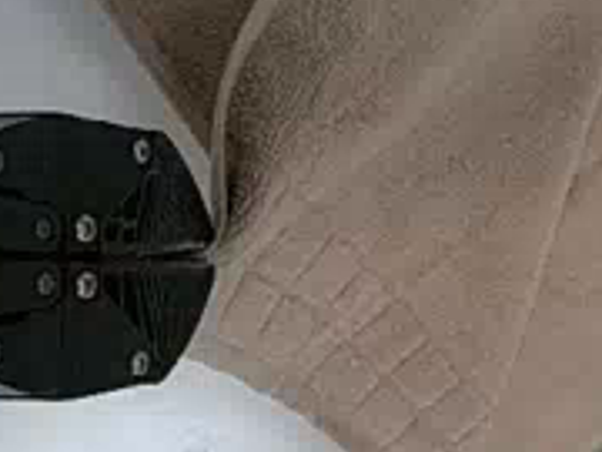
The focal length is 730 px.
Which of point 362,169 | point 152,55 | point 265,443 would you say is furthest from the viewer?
point 265,443

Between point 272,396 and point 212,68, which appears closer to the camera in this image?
point 212,68

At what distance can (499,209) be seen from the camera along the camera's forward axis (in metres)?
0.336

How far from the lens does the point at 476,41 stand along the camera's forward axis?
30.1 centimetres

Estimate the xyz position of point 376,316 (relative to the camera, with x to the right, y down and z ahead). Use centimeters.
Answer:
(3.6, 4.3, 34.5)

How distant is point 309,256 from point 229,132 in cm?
7.6

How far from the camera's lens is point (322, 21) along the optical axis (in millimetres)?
280

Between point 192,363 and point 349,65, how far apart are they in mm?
154

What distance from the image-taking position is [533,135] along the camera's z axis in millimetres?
326

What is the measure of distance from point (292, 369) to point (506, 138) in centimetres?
14.7

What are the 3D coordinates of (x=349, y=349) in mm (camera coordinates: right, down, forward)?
(24, 59, 349)

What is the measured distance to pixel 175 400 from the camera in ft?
1.155

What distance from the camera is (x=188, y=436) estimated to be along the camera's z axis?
0.362 m

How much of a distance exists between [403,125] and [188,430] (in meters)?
0.177

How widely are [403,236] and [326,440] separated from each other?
0.122 metres

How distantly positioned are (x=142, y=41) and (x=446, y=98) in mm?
123

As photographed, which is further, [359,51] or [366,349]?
[366,349]

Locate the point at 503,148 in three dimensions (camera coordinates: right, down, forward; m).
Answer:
(0.093, -0.036, 0.327)

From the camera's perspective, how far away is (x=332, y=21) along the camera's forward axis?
0.923ft

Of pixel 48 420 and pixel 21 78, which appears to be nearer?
pixel 21 78

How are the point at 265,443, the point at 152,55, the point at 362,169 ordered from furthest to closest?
the point at 265,443, the point at 362,169, the point at 152,55

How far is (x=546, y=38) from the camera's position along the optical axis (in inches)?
12.22

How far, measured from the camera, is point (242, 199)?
0.278m
